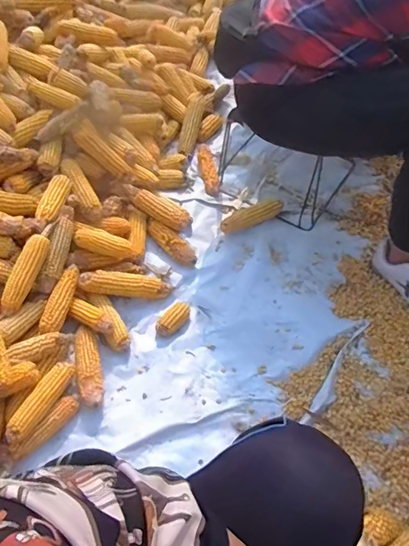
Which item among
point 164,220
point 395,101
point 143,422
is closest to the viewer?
point 395,101

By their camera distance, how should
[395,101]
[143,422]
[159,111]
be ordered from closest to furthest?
[395,101] → [143,422] → [159,111]

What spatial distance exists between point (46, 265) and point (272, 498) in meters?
0.691

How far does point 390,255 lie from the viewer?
103.7 centimetres

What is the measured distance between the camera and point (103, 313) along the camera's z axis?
977 millimetres

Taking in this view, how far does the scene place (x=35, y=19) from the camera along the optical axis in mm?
1288

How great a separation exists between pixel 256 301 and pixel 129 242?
1.101ft

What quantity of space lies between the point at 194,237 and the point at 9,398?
576 millimetres

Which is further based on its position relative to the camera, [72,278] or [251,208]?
[251,208]

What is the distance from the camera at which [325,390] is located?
96.8cm

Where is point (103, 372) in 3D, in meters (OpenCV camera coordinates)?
(-0.220, 0.215, 0.975)

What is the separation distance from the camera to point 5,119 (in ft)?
3.465

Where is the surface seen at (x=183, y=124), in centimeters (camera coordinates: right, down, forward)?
(-6.4, -43.8, 134.9)

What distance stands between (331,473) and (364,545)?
1.333ft

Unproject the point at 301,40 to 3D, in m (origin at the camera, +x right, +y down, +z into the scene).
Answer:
(0.176, -0.424, 0.851)

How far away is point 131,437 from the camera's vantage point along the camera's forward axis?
2.958ft

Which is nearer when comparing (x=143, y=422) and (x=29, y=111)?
(x=143, y=422)

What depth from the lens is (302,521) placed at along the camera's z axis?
0.450 meters

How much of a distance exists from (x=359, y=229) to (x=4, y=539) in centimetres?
116.3

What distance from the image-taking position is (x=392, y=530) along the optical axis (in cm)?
80.8

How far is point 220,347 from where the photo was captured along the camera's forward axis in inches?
40.90

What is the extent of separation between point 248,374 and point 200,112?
2.671ft
